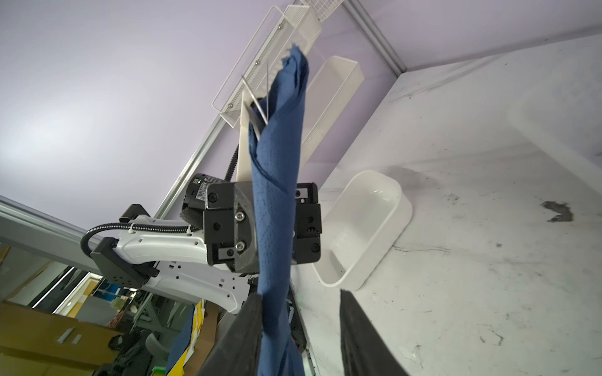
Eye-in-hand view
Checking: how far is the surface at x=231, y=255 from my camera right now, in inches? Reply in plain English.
The distance between the lens and the surface at x=231, y=255 is 7.2 inches.

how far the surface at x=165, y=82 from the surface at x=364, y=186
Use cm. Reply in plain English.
The vector from the surface at x=165, y=82 to the surface at x=364, y=186 has a length of 60.0 centimetres.

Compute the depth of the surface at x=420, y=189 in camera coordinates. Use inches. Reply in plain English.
From the lens, the surface at x=420, y=189 is about 17.0 inches away.

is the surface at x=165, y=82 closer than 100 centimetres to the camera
Yes

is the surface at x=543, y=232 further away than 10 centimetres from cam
Yes

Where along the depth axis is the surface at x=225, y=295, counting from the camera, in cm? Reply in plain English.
In camera coordinates, the surface at x=225, y=295 has a depth of 44.2 centimetres.

